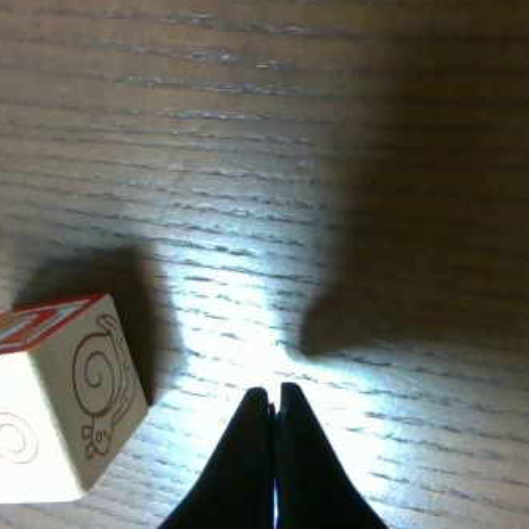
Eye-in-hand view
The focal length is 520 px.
What do the fingertips have to move, sideways, up/down and forward/back, to reach the block at <34, 407> (inches)? -> left: 1.6; up: 0.3; back: 0.1
